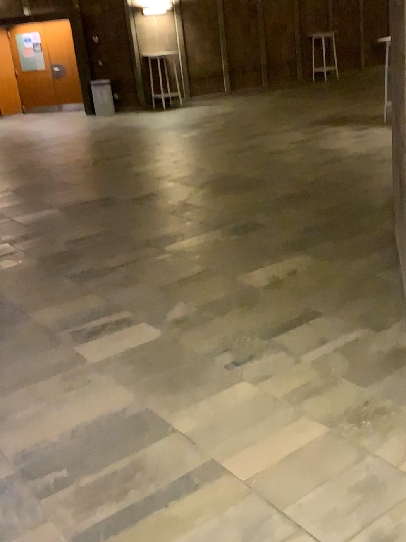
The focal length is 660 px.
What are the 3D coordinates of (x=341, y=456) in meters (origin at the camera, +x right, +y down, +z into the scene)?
(0.52, 0.70, 2.49)

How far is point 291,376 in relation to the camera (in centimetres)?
311

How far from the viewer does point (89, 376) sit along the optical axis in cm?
333

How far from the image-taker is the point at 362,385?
294cm

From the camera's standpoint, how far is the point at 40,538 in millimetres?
2291

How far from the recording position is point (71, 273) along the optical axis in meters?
4.81

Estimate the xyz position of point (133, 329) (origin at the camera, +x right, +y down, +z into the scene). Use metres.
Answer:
(-0.40, 0.33, 3.81)

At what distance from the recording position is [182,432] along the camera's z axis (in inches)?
110

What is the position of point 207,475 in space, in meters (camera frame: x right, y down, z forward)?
(0.02, 0.76, 2.49)

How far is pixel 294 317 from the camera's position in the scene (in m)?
3.71

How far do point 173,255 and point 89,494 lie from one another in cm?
266

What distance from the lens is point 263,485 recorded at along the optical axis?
7.87 ft

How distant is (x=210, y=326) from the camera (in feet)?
12.3

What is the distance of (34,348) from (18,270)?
1433 mm
